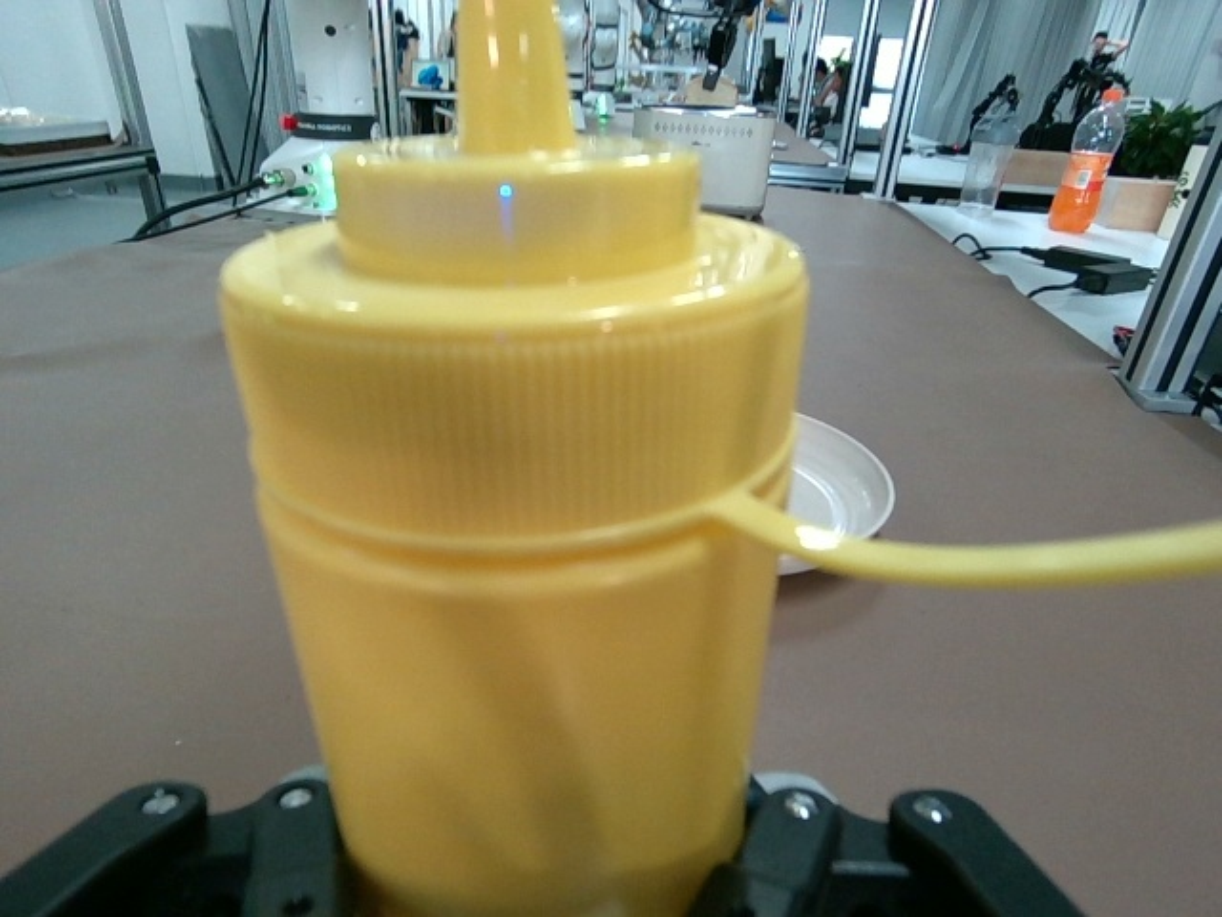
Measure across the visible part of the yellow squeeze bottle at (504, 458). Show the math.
Physical size ≈ 5.8 cm
Opposite edges: (252, 458), (787, 458)
Apparent size = 787 - 252 = 535 px
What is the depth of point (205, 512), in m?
0.408
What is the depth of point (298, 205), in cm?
108.9
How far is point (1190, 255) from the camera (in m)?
0.611
